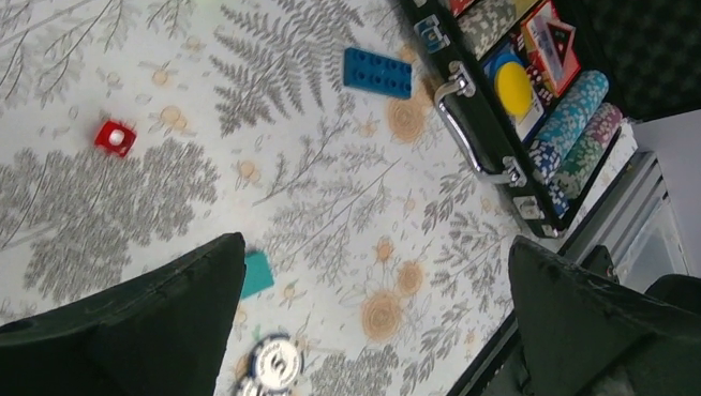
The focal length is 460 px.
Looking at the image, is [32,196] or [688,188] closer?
[32,196]

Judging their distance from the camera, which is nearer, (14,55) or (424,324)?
(14,55)

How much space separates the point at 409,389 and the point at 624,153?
463mm

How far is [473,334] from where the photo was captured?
443 millimetres

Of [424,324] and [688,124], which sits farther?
[688,124]

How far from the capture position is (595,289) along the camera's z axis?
0.09 metres

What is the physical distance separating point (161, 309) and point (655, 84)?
1.949ft

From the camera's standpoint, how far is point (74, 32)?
0.894ft

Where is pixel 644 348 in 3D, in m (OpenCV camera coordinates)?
(0.046, 0.023, 0.069)

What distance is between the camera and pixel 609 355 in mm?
80

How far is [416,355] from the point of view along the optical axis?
404 millimetres

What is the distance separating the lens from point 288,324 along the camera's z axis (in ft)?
1.11

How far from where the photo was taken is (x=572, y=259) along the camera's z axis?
1.765 ft

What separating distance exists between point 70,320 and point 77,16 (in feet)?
0.84

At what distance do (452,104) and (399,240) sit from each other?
13.8 centimetres

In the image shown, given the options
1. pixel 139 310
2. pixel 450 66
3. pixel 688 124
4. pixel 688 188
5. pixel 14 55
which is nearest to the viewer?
pixel 139 310

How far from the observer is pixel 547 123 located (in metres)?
0.47

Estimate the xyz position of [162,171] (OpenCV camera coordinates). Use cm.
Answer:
(-11.8, -1.7, 29.7)

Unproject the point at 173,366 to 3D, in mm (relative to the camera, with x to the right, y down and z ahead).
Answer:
(-38, 36, 101)

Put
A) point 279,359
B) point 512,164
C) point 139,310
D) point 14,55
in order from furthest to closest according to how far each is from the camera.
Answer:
point 512,164, point 279,359, point 14,55, point 139,310

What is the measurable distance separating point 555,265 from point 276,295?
255 millimetres

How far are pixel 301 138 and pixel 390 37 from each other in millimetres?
129

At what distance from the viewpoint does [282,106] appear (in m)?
0.34
